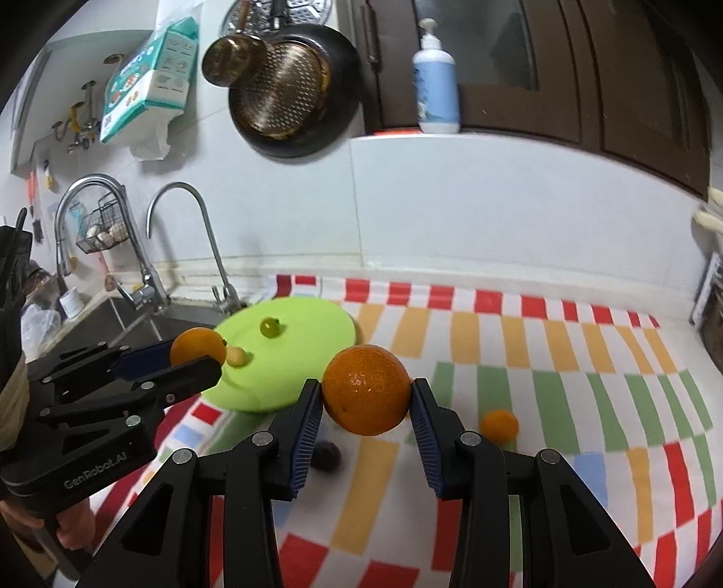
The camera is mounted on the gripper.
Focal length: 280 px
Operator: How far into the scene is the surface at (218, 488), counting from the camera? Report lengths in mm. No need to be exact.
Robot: 60
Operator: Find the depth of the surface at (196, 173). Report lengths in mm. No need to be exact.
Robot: 429
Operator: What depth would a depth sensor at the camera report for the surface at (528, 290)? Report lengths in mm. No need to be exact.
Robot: 377
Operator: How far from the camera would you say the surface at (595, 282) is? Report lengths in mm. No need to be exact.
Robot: 338
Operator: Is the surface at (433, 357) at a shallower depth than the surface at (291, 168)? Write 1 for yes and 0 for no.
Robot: 1
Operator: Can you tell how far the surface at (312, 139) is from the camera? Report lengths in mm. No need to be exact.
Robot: 333
